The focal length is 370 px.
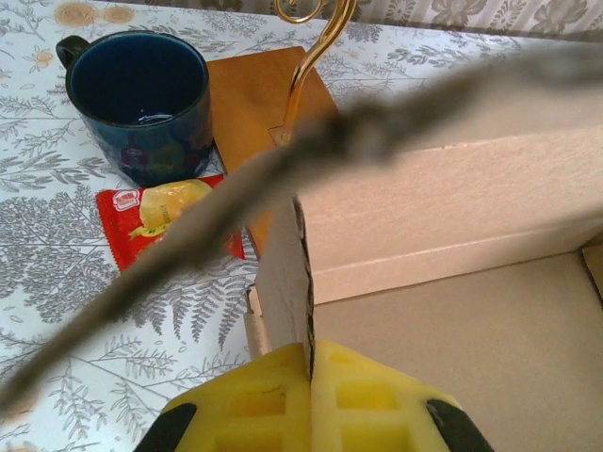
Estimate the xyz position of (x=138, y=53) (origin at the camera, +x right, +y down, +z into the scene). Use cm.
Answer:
(-12.0, -12.5, 26.3)

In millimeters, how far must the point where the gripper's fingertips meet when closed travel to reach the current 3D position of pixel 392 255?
139

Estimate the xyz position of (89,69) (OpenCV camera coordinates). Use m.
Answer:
(-0.146, -0.107, 0.246)

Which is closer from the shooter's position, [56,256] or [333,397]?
[333,397]

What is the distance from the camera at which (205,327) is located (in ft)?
0.852

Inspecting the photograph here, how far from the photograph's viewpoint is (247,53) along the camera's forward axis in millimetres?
385

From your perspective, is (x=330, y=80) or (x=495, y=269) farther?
(x=330, y=80)

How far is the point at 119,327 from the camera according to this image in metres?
0.251

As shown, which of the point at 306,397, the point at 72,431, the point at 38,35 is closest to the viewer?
the point at 306,397

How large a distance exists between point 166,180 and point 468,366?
0.260 metres

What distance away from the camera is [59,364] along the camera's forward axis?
23.6 cm

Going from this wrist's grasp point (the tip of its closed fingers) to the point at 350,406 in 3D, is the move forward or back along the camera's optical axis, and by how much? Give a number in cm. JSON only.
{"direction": "back", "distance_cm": 2.2}

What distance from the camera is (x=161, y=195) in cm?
27.1

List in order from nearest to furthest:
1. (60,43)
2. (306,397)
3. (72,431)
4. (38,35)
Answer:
1. (306,397)
2. (72,431)
3. (60,43)
4. (38,35)

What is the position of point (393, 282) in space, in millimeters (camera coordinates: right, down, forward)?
(62, 39, 259)

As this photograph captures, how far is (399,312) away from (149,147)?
0.680 ft

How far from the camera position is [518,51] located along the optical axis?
1.496 ft

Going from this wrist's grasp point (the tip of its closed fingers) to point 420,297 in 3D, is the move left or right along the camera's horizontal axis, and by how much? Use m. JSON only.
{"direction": "right", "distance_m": 0.084}

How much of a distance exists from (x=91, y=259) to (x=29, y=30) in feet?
0.848

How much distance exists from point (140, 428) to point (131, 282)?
0.096 meters

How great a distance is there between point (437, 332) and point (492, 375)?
1.83 inches

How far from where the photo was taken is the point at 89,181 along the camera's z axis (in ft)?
0.969

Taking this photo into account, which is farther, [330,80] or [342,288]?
[330,80]

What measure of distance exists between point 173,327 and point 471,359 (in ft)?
0.692

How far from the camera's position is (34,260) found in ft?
0.860

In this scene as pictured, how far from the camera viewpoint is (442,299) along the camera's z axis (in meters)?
0.272

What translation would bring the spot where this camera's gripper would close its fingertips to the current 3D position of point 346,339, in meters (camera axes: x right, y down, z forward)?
(0.027, 0.043, 0.157)
